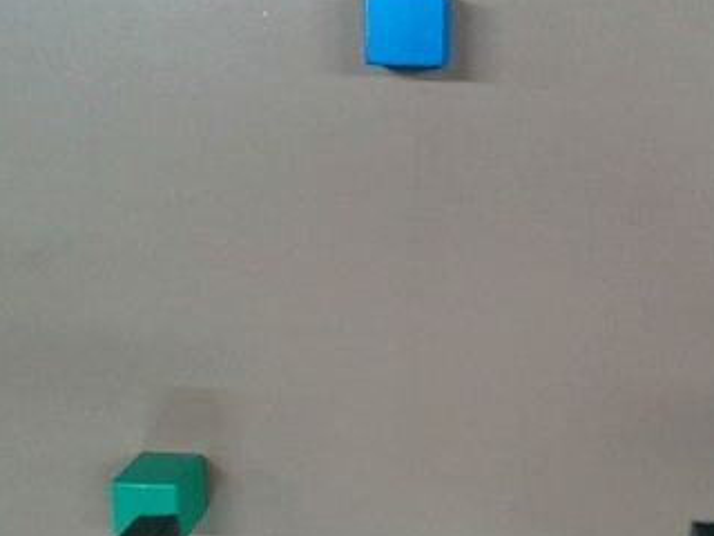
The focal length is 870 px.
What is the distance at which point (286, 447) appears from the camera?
0.673 metres

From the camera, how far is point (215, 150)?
630mm

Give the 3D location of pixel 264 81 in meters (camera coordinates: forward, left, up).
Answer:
(0.611, 0.062, 0.130)

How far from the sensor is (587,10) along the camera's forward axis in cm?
55.5

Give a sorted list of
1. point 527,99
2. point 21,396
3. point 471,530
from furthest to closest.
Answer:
point 21,396
point 471,530
point 527,99

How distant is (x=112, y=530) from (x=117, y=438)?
7.7 centimetres

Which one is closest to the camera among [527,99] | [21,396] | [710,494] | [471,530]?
[527,99]

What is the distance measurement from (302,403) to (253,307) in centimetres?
8.1

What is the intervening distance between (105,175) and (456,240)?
0.255 m

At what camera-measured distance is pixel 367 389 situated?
64.9cm

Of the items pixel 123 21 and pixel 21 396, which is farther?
pixel 21 396

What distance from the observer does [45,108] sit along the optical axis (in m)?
0.648

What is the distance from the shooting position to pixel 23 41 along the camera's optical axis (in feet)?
2.098

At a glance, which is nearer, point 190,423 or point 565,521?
point 565,521

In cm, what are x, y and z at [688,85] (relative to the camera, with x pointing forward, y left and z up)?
(55.2, -22.3, 12.3)

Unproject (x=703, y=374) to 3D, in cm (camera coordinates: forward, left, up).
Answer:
(59.5, -24.9, -7.7)

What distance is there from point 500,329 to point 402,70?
0.196 meters

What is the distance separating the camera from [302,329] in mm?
648

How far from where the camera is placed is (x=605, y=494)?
2.068 feet

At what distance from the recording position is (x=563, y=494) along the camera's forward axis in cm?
63.7

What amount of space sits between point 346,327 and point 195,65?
0.696 feet

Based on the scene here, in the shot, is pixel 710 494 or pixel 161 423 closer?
pixel 710 494

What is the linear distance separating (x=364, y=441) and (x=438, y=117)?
24.7 cm
